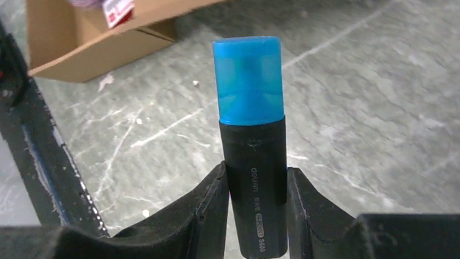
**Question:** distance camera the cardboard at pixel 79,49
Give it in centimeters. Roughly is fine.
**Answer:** 33 cm.

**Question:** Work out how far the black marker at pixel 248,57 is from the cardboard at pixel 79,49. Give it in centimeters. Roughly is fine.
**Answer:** 29 cm.

